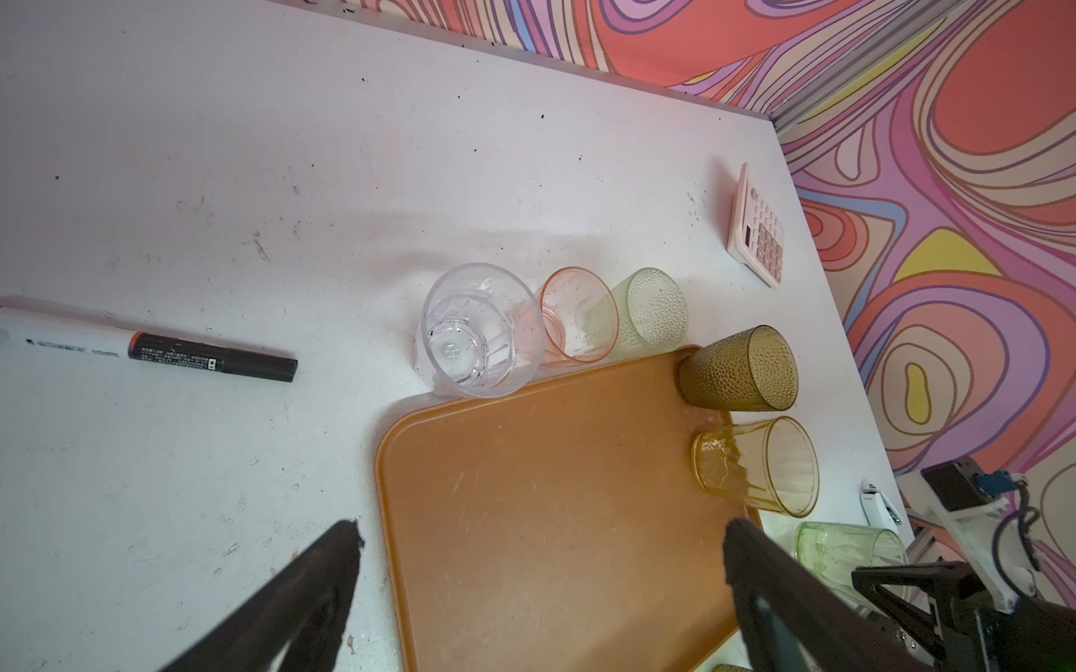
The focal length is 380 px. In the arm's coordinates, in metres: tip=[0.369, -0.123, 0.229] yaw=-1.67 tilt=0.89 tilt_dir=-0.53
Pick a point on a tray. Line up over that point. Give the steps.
Tray: at (555, 526)
Spot straight below the gripper: (401, 493)
Gap right in the image ~ 0.128 m
Gap up in the image ~ -0.028 m
Image right, in the arm's axes = (cos(yaw), sin(yaw)) = (cos(-1.67), sin(-1.67)) = (-0.099, -0.995)
Image up, in the arm's axes = (-sin(yaw), cos(yaw)) = (0.995, -0.099)
Move = gap right * image right + gap up * image up = 0.128 * (-0.099, -0.995) + (-0.028) * (0.995, -0.099) = (-0.041, -0.125) m
New position = tip + move = (0.369, -0.123) + (-0.041, -0.125) = (0.328, -0.248) m
Length of the move = sqrt((-0.041)**2 + (-0.125)**2) = 0.132 m
Lined up already (within 0.02 m)? 0.132 >= 0.02, so no
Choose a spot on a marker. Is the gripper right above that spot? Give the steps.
Marker: at (102, 344)
Spot straight below the gripper: (401, 493)
Gap right in the image ~ -0.171 m
Gap up in the image ~ 0.079 m
Image right, in the arm's axes = (cos(yaw), sin(yaw)) = (cos(-1.67), sin(-1.67)) = (-0.099, -0.995)
Image up, in the arm's axes = (-sin(yaw), cos(yaw)) = (0.995, -0.099)
Move = gap right * image right + gap up * image up = -0.171 * (-0.099, -0.995) + 0.079 * (0.995, -0.099) = (0.096, 0.162) m
New position = tip + move = (0.369, -0.123) + (0.096, 0.162) = (0.465, 0.039) m
Length of the move = sqrt(0.096**2 + 0.162**2) = 0.188 m
Lined up (within 0.02 m)? 0.188 >= 0.02, so no
